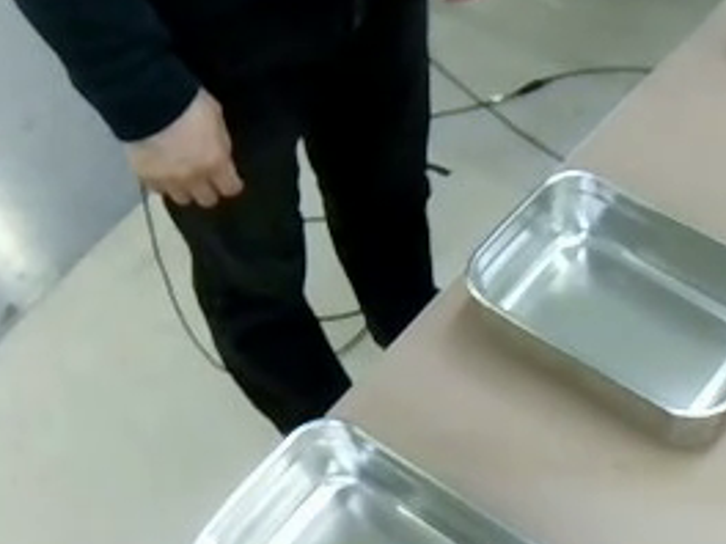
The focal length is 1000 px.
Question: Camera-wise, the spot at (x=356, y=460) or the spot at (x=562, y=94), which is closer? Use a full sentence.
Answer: Of the spot at (x=356, y=460) and the spot at (x=562, y=94), the lower depth value goes to the spot at (x=356, y=460).

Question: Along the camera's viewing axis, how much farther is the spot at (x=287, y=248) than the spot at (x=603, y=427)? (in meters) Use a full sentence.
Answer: From the camera, the spot at (x=287, y=248) is more distant than the spot at (x=603, y=427) by 0.59 metres.

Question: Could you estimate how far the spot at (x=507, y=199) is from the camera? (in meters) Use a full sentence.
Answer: In camera coordinates, the spot at (x=507, y=199) has a depth of 1.87 metres.

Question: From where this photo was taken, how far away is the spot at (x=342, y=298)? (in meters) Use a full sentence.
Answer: The spot at (x=342, y=298) lies at roughly 1.84 metres from the camera.

